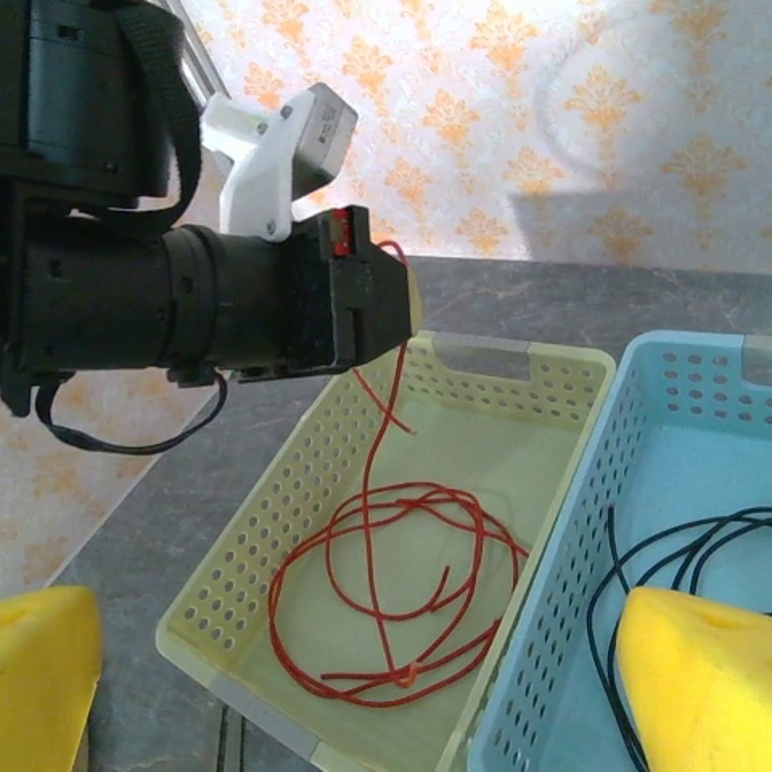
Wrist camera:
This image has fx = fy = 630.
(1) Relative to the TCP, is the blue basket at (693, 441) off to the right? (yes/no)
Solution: Yes.
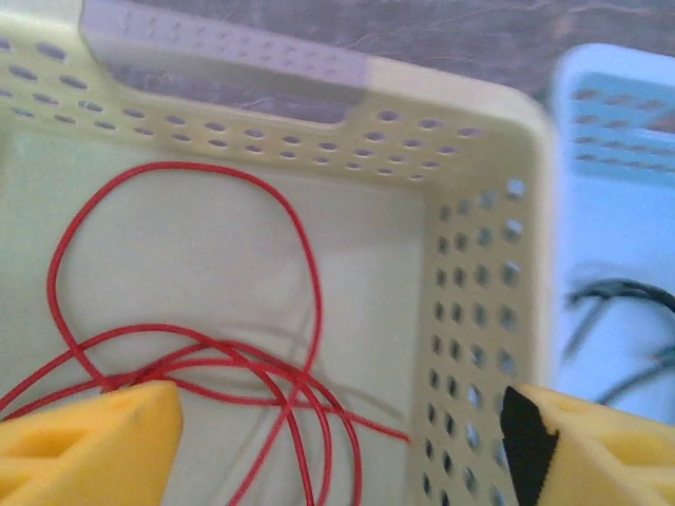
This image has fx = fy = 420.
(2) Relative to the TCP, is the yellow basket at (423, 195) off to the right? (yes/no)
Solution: Yes.
